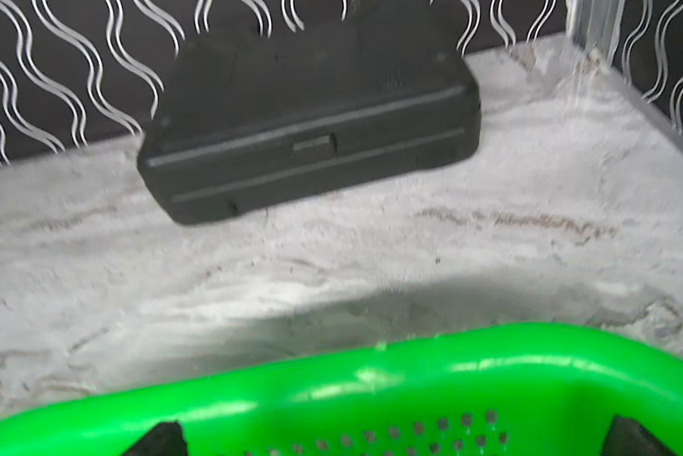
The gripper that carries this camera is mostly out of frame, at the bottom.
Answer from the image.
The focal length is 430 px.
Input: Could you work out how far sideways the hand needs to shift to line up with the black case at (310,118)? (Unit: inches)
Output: left: 2.4 in
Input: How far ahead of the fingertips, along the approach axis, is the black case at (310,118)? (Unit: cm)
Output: roughly 21.2 cm
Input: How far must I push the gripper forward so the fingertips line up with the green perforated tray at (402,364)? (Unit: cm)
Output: roughly 2.7 cm
